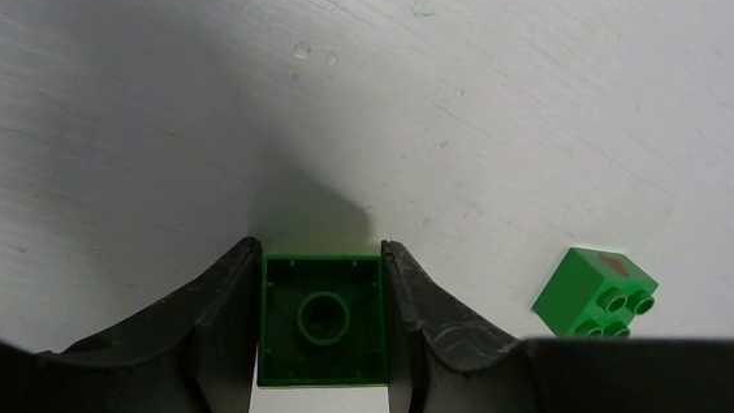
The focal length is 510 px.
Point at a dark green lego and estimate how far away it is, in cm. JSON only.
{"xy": [599, 291], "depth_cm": 18.4}
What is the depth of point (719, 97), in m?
0.177
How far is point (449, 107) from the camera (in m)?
0.146
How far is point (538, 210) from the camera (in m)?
0.179
